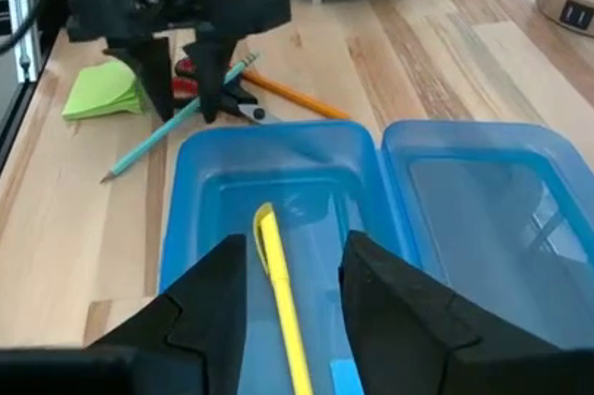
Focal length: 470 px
> Someone who gets it wrong says the small blue eraser at (x=347, y=389) is on which side of the gripper in the camera view, left or right?
Left.
> Trimming the image upward from its lower edge, which of the small blue eraser at (x=347, y=389) or the yellow pencil at (x=265, y=220) is the last to be trimmed off?
The yellow pencil.
> Suppose the picture is rotated 270 degrees clockwise. Is the lid at (x=515, y=227) then in the top or bottom half?
Top.
> If a photographer sorted just the small blue eraser at (x=347, y=389) and the teal pencil at (x=190, y=110) into near and far layers, would the teal pencil at (x=190, y=110) go in the foreground or the background?
The background.
> If a strip of tape covers one side edge of the picture far enough to hide the small blue eraser at (x=347, y=389) but not the lid at (x=515, y=227), which edge is it on: left or right?
Left.
